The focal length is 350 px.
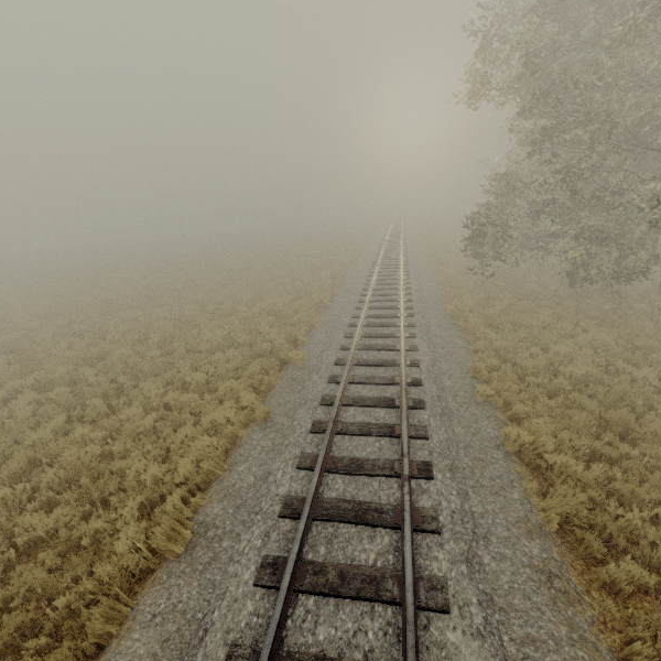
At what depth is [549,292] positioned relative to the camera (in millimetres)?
16174

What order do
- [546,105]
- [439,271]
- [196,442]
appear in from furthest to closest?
[439,271] > [546,105] > [196,442]

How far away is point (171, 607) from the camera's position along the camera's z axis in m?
4.55

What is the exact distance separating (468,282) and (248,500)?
16.5 metres

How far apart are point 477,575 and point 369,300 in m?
12.7

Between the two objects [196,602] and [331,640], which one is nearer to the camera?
[331,640]

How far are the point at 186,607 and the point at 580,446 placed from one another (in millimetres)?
7667

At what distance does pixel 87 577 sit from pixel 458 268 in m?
22.5

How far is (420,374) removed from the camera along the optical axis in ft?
31.8

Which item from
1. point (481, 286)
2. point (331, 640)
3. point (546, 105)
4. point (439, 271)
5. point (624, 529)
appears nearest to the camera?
point (331, 640)

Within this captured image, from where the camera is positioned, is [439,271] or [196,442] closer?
[196,442]

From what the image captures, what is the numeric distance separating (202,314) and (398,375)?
11356 mm

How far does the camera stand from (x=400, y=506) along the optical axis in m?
5.57

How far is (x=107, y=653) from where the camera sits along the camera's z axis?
13.9 feet

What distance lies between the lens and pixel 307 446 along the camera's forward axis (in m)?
7.15

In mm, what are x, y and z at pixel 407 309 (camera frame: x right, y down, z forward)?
(3261, -908, 15054)

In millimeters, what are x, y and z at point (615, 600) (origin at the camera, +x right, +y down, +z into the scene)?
(3900, 3705, 4748)

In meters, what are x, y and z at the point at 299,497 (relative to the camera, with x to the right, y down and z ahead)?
(-0.53, 2.82, 5.87)

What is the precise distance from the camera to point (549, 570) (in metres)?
4.72

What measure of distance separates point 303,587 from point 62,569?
424 cm

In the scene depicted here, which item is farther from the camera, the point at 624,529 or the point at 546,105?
the point at 546,105
